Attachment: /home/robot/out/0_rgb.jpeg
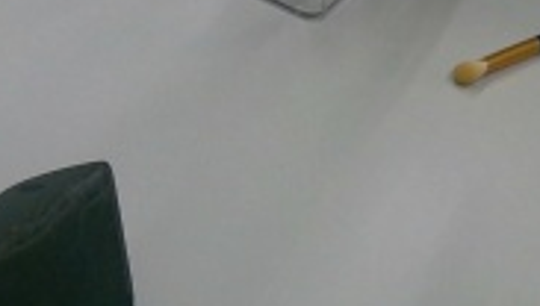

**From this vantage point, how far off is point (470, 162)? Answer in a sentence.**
Relative to the camera, point (470, 162) sits at a depth of 240 millimeters.

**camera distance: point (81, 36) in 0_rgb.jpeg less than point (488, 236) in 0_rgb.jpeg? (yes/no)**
No.

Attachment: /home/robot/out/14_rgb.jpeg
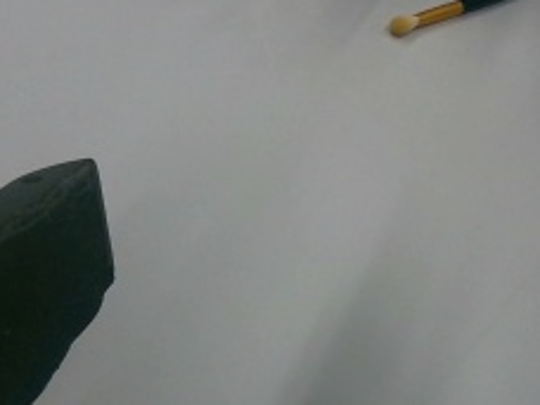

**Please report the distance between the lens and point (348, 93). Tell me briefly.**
Point (348, 93) is at a depth of 237 millimeters.

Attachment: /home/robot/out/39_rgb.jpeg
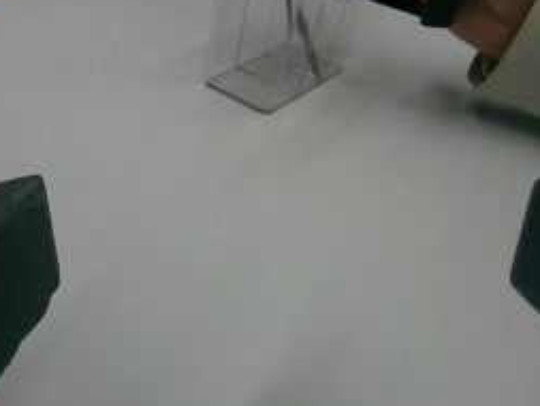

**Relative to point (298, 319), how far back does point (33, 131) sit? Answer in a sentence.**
The difference in camera distance, point (33, 131) minus point (298, 319), is 62 millimeters.

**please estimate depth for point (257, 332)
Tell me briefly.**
Point (257, 332) is at a depth of 192 millimeters.

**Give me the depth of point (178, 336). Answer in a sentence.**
Seen from the camera, point (178, 336) lies at a depth of 183 millimeters.

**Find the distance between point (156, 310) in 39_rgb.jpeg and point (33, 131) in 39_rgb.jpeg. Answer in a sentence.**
A straight line from point (156, 310) in 39_rgb.jpeg to point (33, 131) in 39_rgb.jpeg would be 145 millimeters long.

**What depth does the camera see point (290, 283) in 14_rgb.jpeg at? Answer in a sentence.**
The distance between the camera and point (290, 283) in 14_rgb.jpeg comes out to 182 millimeters.

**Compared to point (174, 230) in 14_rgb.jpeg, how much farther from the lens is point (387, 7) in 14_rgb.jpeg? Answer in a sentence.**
Point (387, 7) in 14_rgb.jpeg is farther from the camera than point (174, 230) in 14_rgb.jpeg by 85 millimeters.

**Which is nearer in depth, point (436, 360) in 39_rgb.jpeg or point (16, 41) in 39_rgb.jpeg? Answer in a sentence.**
Looking at point (436, 360) in 39_rgb.jpeg and point (16, 41) in 39_rgb.jpeg, the camera sits closer to point (436, 360) in 39_rgb.jpeg.

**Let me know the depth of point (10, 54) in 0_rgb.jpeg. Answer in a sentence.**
Point (10, 54) in 0_rgb.jpeg has a depth from the camera of 275 millimeters.

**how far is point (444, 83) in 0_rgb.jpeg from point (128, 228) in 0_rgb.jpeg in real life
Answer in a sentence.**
The Euclidean distance from point (128, 228) in 0_rgb.jpeg to point (444, 83) in 0_rgb.jpeg measures 140 millimeters.

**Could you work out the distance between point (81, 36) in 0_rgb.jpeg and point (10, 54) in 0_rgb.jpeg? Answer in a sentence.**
Measured point to point, point (81, 36) in 0_rgb.jpeg and point (10, 54) in 0_rgb.jpeg are 27 millimeters apart.

